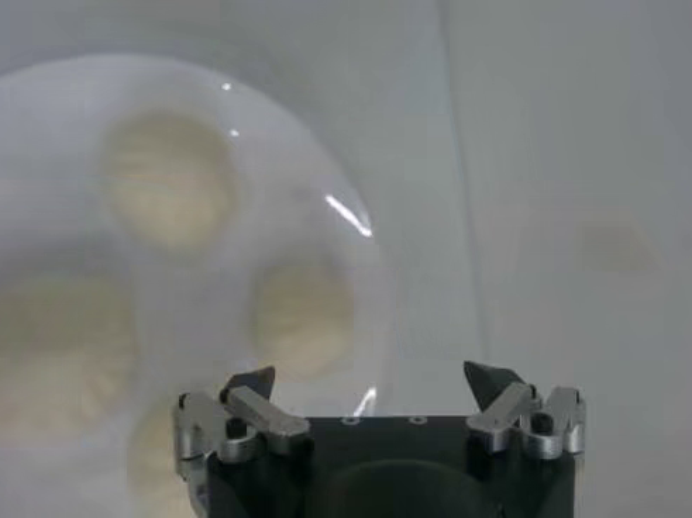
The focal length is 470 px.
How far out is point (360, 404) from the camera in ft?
1.183

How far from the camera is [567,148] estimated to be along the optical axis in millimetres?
419

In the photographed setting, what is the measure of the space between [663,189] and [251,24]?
353mm

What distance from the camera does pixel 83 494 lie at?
251 millimetres

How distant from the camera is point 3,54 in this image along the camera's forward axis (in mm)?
259

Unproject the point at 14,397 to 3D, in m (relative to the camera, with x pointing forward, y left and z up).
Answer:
(0.238, 0.169, -0.071)

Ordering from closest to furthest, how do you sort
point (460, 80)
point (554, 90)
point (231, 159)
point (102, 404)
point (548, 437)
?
point (548, 437)
point (102, 404)
point (231, 159)
point (554, 90)
point (460, 80)

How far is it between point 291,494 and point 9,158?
0.234 metres

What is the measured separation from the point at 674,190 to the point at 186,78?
0.383m

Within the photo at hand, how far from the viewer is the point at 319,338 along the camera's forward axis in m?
0.347

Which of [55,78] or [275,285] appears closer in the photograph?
[55,78]

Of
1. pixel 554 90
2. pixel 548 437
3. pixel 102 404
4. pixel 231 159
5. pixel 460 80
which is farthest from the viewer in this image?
pixel 460 80

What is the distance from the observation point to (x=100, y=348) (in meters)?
0.264

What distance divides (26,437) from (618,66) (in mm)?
496

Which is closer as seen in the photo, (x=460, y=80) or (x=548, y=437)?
(x=548, y=437)

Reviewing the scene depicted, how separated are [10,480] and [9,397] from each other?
41 mm

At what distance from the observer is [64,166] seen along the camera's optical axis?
0.264 meters

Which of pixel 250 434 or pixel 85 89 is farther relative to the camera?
pixel 85 89

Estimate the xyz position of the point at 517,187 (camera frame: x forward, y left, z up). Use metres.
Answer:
(0.461, -0.171, 0.071)

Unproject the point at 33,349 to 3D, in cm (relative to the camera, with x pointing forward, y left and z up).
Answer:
(24.5, 16.4, -4.8)

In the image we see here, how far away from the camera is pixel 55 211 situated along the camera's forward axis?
0.259 meters

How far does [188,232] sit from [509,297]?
1.058 ft

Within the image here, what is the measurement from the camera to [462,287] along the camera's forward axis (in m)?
0.453
